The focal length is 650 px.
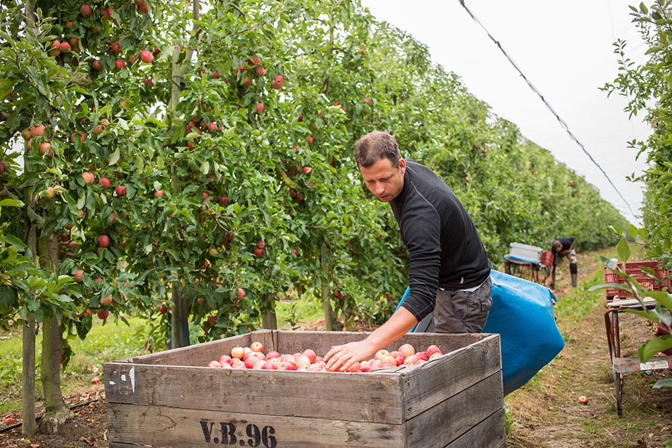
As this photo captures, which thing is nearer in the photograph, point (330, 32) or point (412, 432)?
point (412, 432)

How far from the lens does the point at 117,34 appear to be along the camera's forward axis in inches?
173

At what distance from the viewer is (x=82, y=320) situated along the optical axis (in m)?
4.05

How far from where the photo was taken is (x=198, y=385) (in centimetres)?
265

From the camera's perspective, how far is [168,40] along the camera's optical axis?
196 inches

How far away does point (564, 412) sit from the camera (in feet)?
17.8

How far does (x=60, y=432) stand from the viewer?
4.19 meters

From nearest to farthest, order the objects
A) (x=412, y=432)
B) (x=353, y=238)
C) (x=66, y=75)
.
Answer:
(x=412, y=432) < (x=66, y=75) < (x=353, y=238)

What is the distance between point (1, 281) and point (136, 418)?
0.91 m

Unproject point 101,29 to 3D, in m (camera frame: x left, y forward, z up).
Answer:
(1.50, 4.19, 1.24)

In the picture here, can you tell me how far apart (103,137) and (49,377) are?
163 cm

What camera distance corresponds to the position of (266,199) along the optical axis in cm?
464

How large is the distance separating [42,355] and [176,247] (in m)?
1.11

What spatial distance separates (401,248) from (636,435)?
394 centimetres

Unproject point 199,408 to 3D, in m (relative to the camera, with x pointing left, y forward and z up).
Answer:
(0.55, 2.64, -0.74)

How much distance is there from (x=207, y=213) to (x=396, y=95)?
15.4ft

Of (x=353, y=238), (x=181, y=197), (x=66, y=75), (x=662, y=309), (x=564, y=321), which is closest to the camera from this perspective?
(x=662, y=309)

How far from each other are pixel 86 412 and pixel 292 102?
3.24 metres

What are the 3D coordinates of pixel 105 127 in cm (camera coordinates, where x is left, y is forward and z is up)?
(135, 384, 56)

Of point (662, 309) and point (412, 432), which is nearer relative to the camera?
point (662, 309)

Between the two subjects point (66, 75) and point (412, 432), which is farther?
point (66, 75)

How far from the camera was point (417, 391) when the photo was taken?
2336mm

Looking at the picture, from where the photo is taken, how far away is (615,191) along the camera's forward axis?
25.4 meters
